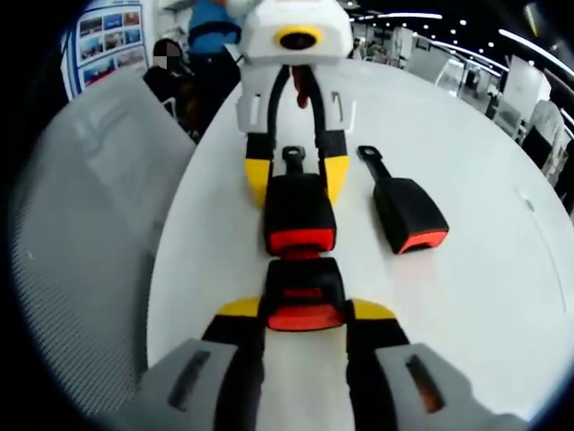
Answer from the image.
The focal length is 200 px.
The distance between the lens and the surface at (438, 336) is 9 cm.
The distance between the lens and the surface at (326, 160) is 16 cm.
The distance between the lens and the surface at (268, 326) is 10 cm.
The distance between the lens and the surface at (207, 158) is 25 cm.
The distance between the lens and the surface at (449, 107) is 43 cm.
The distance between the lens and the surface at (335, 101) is 14 cm.
